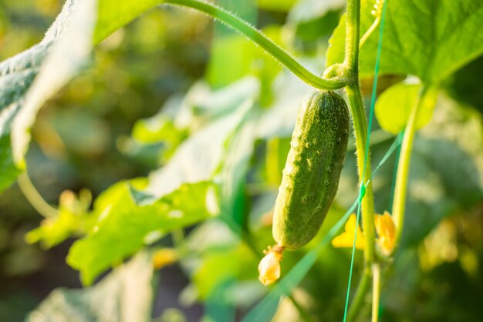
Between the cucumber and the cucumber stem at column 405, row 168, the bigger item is the cucumber stem.
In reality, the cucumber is 0.03 metres wide.
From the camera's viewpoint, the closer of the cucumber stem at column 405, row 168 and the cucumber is the cucumber.
